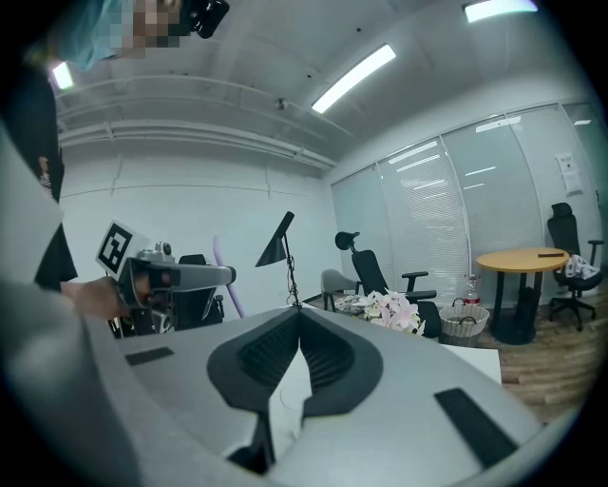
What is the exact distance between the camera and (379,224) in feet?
7.206

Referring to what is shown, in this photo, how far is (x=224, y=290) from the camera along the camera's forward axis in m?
1.803

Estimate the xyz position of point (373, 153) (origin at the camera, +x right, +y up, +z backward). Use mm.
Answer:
(1202, 1504, -2107)

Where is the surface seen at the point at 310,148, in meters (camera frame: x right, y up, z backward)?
(0.132, 1.960, -2.748)

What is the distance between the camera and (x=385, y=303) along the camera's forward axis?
0.285m

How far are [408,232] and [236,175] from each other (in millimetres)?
2804

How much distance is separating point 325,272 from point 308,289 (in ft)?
3.619

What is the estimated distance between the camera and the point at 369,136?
83.10 inches

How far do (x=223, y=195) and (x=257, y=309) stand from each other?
5.957 ft

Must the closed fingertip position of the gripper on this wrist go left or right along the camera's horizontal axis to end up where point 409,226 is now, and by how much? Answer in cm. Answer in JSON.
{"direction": "right", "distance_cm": 155.0}

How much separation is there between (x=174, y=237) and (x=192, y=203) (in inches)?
20.97

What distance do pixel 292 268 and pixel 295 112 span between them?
2783 millimetres

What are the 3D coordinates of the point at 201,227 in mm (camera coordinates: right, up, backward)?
(-1408, 182, -1735)

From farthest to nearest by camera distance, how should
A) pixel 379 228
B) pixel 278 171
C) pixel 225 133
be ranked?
pixel 278 171, pixel 379 228, pixel 225 133

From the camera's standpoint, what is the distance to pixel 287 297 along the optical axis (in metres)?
2.319

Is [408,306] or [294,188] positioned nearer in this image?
[408,306]

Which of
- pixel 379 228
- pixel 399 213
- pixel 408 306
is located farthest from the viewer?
pixel 379 228

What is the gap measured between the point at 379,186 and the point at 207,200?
8.783 ft

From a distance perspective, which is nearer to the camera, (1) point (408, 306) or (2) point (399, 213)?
(1) point (408, 306)

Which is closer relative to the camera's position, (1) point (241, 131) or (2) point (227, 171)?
(1) point (241, 131)

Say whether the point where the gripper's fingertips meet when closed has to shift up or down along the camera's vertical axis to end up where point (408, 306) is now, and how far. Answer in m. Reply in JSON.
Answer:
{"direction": "down", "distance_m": 0.092}

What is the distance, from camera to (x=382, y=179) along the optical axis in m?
2.067

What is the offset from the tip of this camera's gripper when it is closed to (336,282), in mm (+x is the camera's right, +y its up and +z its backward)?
(378, -410, -1458)

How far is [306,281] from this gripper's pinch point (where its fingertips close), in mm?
2536

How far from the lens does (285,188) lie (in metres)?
2.572

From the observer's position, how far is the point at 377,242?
225.1 centimetres

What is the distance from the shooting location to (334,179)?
2849 millimetres
